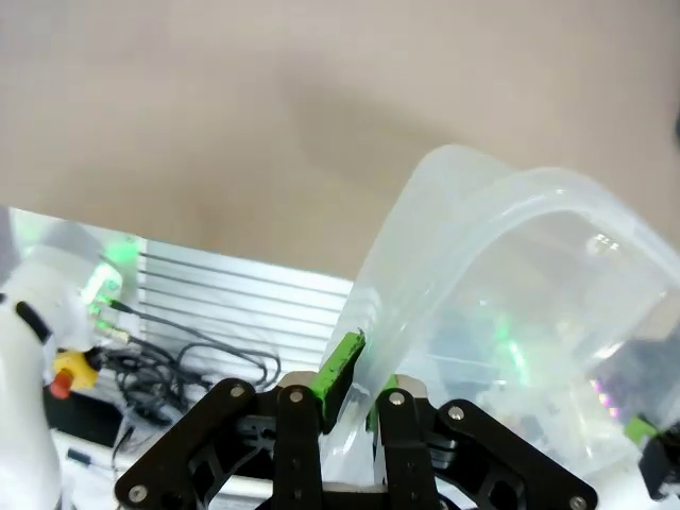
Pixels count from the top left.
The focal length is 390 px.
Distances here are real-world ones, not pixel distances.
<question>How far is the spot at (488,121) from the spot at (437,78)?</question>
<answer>Roughly 7.0 cm</answer>
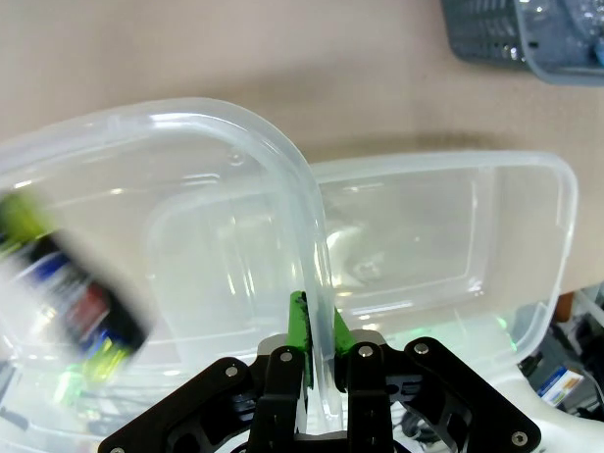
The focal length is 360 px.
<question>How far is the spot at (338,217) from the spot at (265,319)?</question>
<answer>Roughly 12.8 cm</answer>
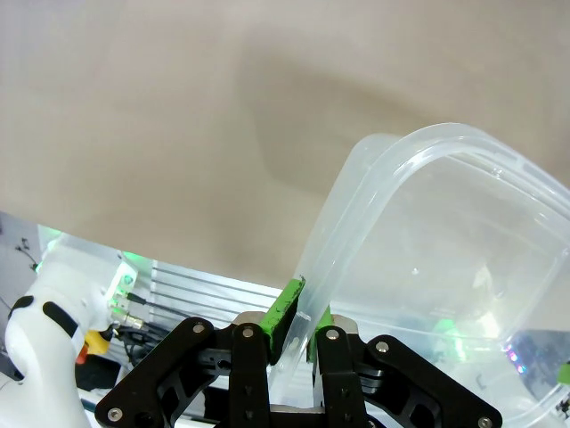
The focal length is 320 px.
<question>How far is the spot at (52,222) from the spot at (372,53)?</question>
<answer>Roughly 36.9 cm</answer>
